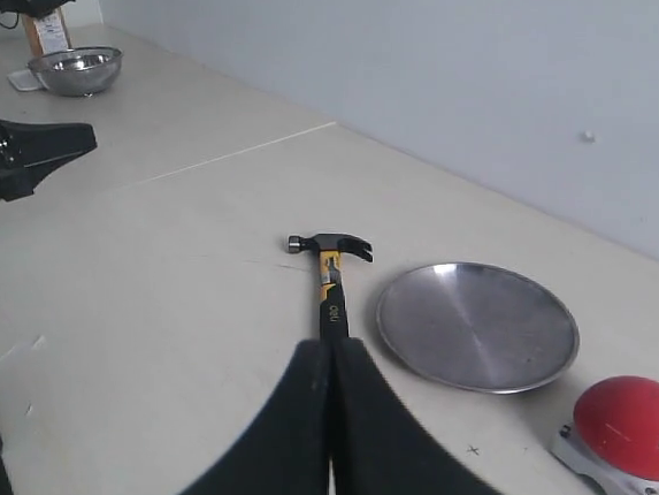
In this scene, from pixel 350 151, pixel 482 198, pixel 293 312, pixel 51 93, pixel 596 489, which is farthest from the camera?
pixel 51 93

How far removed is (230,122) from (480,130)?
1.697 feet

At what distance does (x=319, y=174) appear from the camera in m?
0.933

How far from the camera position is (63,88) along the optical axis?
1.250 m

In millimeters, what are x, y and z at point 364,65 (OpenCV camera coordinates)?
(61, -324, 997)

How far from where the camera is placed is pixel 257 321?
627 millimetres

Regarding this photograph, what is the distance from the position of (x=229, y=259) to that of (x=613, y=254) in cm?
48.5

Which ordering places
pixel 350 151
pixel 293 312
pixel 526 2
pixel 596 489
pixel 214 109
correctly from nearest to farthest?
1. pixel 596 489
2. pixel 293 312
3. pixel 526 2
4. pixel 350 151
5. pixel 214 109

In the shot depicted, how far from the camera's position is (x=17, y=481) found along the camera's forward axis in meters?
0.472

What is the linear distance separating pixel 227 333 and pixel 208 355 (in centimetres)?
3.4

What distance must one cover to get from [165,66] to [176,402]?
116.9cm

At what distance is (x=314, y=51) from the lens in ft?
3.590

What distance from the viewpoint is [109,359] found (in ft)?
1.922

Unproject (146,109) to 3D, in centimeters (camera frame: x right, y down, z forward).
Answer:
(-39.2, -29.5, 120.7)

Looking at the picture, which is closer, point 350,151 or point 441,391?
point 441,391

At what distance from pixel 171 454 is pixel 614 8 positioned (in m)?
0.647

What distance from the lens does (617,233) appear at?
73.9 cm

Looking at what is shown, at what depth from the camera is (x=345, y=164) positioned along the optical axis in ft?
3.165

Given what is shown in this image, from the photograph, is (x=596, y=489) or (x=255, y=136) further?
(x=255, y=136)

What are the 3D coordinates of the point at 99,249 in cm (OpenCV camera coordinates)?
(-30.7, 0.2, 75.9)

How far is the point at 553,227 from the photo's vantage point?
0.779m

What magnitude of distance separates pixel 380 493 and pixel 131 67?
5.211 ft

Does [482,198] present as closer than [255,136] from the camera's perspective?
Yes
